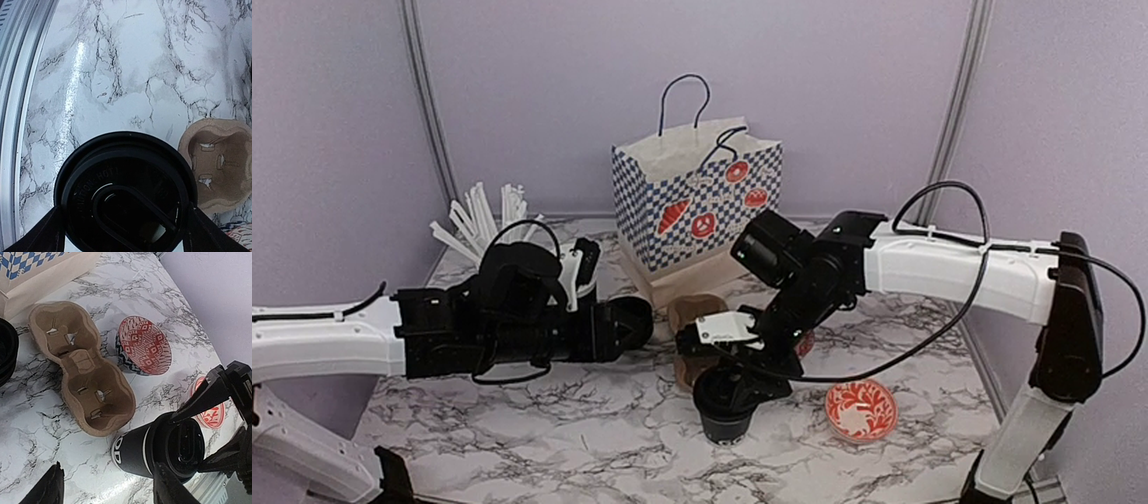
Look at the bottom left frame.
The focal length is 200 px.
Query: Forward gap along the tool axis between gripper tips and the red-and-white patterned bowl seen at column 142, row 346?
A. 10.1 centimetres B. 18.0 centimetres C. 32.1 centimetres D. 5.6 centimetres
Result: C.
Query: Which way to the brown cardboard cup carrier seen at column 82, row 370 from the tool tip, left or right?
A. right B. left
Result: B.
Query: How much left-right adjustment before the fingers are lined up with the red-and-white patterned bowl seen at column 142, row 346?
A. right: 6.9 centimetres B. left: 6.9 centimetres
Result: A.
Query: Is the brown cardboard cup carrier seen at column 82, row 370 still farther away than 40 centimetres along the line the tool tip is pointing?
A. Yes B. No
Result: B.
